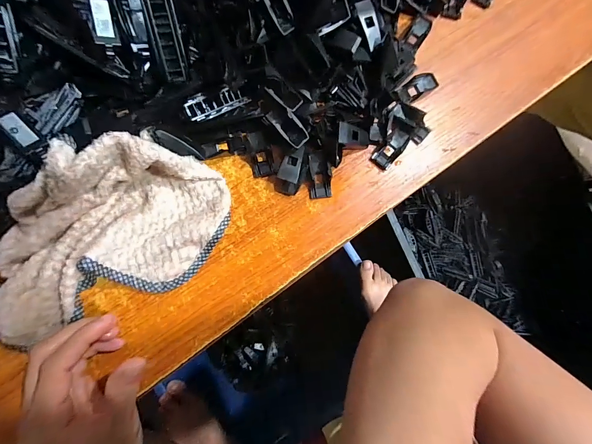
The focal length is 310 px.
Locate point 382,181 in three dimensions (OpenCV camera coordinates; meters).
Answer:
(0.079, -0.037, 0.281)

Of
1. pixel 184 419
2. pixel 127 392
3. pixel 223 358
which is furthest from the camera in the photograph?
pixel 223 358

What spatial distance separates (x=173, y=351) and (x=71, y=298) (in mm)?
85

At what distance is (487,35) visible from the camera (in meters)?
0.308

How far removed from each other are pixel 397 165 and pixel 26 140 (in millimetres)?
282

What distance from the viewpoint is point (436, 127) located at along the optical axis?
0.291m

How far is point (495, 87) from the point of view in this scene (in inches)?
11.91

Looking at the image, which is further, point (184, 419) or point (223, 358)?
point (223, 358)

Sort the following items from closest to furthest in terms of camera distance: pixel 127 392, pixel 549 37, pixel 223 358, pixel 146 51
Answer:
pixel 127 392 → pixel 146 51 → pixel 549 37 → pixel 223 358

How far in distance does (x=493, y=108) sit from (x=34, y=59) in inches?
15.32

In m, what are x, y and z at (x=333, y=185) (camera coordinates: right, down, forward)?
(0.034, -0.033, 0.275)

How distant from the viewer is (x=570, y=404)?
0.539 feet

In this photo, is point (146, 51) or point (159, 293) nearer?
point (146, 51)

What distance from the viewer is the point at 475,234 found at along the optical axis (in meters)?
0.761

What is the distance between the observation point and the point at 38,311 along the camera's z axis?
0.214 meters

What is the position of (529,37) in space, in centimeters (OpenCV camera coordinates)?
(23.9, -18.9, 31.2)

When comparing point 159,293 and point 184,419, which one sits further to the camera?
point 184,419

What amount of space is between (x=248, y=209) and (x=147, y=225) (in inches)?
3.20

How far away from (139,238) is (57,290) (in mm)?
64

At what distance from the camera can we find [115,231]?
0.752 ft

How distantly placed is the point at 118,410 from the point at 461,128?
35.3 centimetres

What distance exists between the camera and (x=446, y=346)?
0.544 ft

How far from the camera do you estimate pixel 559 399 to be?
0.542 ft
